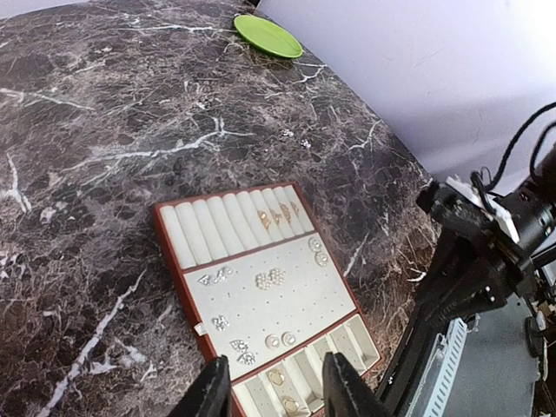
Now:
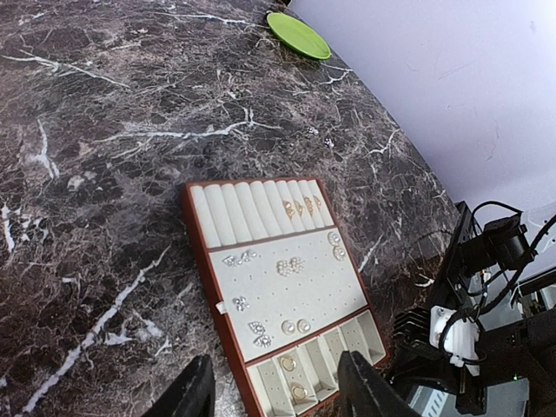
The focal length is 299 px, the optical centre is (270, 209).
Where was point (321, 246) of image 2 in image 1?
[301, 254]
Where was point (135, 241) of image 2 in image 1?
[111, 268]
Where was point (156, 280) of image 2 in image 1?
[135, 305]
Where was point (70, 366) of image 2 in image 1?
[60, 397]
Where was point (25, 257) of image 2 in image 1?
[6, 294]
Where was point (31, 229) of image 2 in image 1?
[9, 266]
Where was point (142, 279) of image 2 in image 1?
[121, 306]
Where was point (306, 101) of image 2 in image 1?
[279, 103]
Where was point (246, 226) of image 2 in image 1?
[221, 242]
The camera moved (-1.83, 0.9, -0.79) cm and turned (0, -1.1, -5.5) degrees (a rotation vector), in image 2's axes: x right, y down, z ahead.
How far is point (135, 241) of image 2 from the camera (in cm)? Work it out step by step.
Same point in image 1: (111, 268)
Lens distortion: too large to triangulate
Depth ~ 22.0 cm
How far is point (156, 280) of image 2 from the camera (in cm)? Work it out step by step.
Same point in image 1: (135, 305)
Lens distortion: too large to triangulate
Depth ~ 21.5 cm
